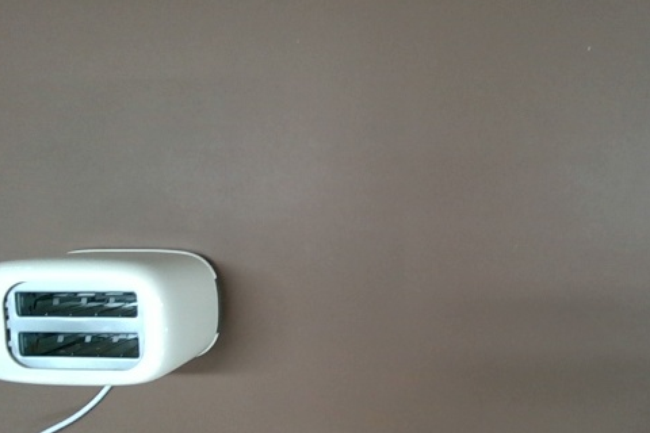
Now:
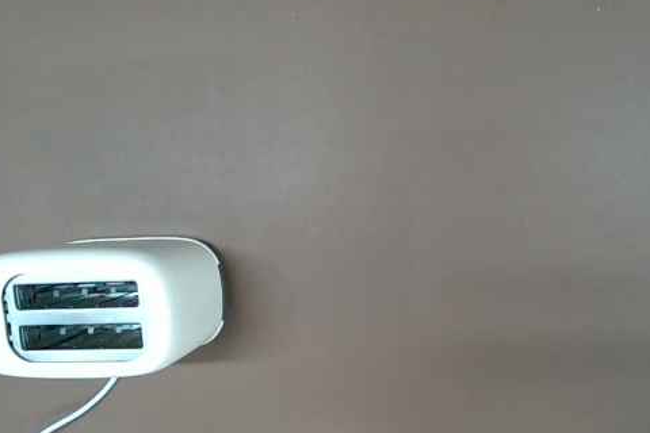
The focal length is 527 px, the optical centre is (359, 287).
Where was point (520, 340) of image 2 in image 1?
[506, 362]
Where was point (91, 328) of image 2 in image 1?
[88, 336]
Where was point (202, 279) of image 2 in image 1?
[199, 292]
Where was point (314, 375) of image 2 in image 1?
[305, 390]
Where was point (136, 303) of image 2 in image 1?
[134, 314]
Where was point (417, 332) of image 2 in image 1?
[407, 351]
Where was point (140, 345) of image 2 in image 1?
[136, 355]
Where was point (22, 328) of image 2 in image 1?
[21, 334]
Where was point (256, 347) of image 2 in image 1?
[249, 360]
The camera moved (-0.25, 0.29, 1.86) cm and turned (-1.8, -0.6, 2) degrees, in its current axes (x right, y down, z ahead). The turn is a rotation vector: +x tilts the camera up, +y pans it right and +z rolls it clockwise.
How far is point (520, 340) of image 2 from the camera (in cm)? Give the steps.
Match in image 1: (506, 362)
Lens distortion: small
With the camera's turn undone = (506, 362) rotated by (1.8, 0.6, -2) degrees = (514, 340)
Parallax in x = 514 - 520 = -6 px, too small to triangulate
Depth ≈ 64.0 cm
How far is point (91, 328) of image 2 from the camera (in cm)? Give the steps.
Match in image 1: (88, 336)
Lens distortion: small
With the camera's turn undone = (88, 336) rotated by (1.8, 0.6, -2) degrees = (97, 328)
Parallax in x = 97 - 91 = 6 px, too small to triangulate
Depth ≈ 56.4 cm
